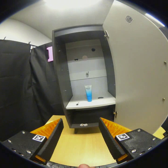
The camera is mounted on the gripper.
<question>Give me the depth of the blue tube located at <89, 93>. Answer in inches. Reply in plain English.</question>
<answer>From the viewpoint of this photo, the blue tube located at <89, 93> is 20.8 inches away.</answer>
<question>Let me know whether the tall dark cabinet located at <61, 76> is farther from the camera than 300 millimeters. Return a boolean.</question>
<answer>true</answer>
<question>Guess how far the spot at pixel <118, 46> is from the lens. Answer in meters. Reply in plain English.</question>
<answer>The spot at pixel <118, 46> is at a depth of 0.297 meters.</answer>
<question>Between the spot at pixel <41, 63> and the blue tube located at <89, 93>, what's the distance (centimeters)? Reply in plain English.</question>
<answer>The segment joining the spot at pixel <41, 63> and the blue tube located at <89, 93> has a length of 89.0 centimeters.</answer>
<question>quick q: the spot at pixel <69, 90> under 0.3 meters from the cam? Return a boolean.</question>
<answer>false</answer>
